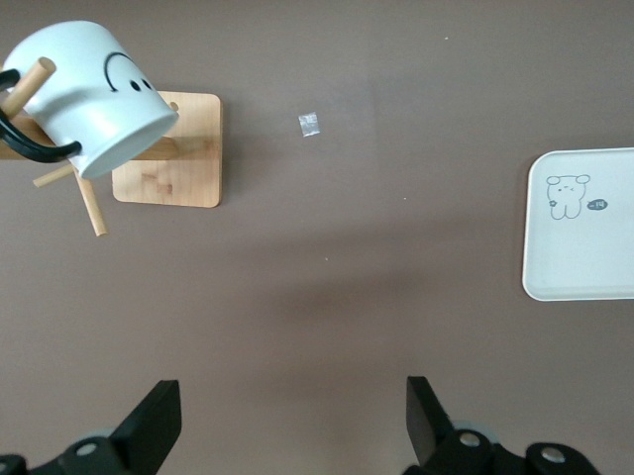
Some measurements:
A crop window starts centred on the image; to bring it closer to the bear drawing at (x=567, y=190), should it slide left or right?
right
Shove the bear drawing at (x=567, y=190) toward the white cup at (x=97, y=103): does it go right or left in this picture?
left
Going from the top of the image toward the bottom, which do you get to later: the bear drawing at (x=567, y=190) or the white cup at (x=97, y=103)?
the bear drawing
